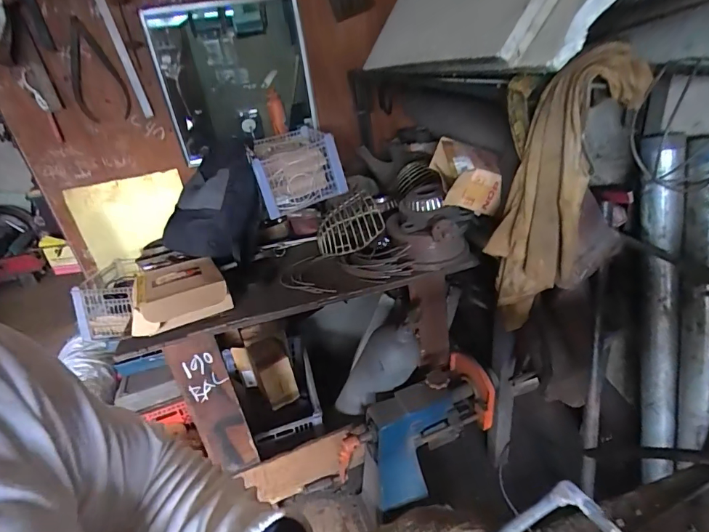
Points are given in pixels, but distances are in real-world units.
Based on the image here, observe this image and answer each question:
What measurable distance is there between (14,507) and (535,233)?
0.843 m

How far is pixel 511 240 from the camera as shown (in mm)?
882

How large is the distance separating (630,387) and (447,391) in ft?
1.958

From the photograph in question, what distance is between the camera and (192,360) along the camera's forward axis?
1.034 metres

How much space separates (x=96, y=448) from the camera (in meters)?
0.245

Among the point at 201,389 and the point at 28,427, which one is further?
the point at 201,389

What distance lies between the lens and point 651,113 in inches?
37.96

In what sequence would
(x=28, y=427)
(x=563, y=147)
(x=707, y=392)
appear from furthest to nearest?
(x=707, y=392)
(x=563, y=147)
(x=28, y=427)

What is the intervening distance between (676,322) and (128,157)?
1910 mm

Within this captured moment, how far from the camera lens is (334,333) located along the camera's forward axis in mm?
1874

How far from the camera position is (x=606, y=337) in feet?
3.912

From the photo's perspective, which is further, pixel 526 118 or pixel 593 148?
pixel 593 148

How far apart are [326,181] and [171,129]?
74.1cm

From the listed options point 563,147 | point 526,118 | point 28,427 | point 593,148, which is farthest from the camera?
point 593,148

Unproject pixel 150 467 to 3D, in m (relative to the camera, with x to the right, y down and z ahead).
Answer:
(-0.145, 0.143, 0.297)

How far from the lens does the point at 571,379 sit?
109.9 cm

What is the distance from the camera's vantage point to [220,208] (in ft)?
3.967

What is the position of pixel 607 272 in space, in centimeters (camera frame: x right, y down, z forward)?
(64.4, 1.8, 106.2)

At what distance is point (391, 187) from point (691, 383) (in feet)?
3.278

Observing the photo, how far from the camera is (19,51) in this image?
137.1 cm

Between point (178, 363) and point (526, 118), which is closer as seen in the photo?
point (526, 118)

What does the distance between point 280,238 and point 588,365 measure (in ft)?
3.257

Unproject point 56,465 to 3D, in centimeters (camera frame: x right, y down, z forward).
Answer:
(-14.6, 9.7, 20.4)
